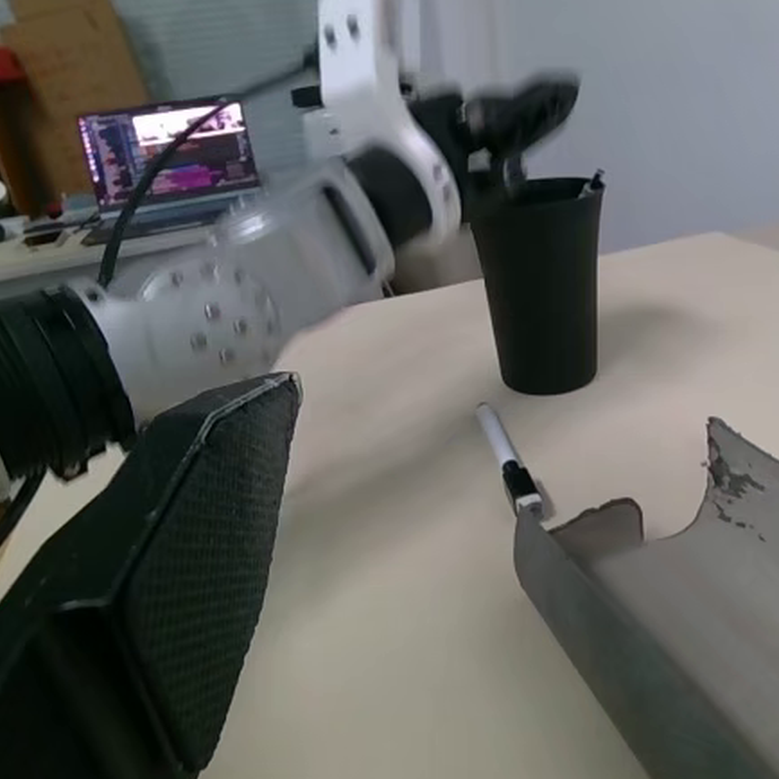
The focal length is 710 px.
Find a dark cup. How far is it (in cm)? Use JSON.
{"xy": [559, 306], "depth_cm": 40.3}
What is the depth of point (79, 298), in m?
0.24
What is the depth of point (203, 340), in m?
0.25
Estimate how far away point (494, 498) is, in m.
0.33
